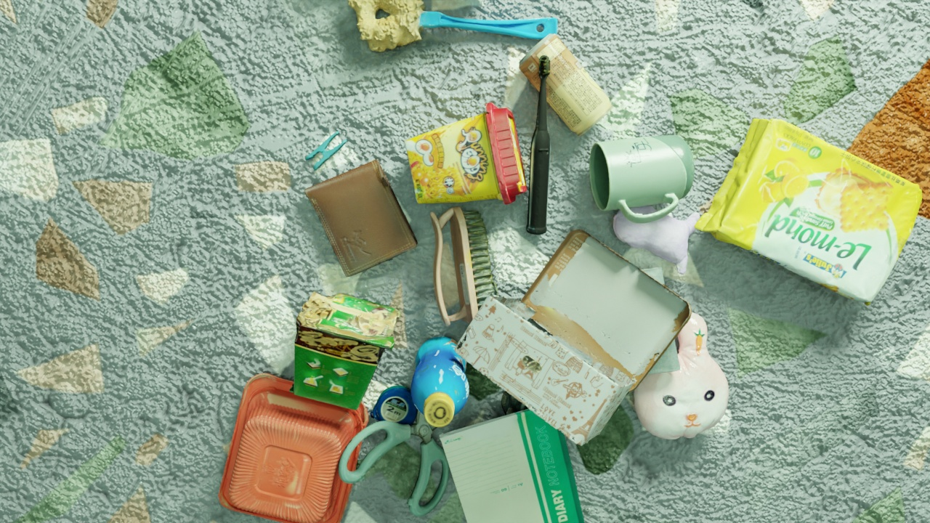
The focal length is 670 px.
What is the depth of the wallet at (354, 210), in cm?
82.8
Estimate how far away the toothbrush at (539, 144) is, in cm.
80.0
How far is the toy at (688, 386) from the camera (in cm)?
85.1
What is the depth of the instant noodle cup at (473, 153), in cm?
79.1
